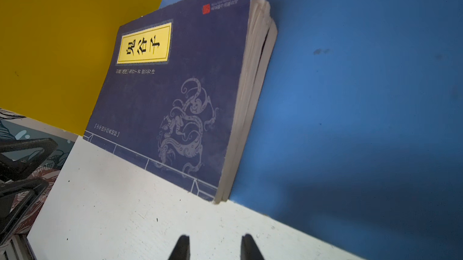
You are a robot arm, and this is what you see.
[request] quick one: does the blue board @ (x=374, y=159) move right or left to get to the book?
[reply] left
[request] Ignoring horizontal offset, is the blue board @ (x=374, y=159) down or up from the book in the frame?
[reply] down
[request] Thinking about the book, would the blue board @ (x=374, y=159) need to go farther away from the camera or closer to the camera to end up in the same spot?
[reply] farther
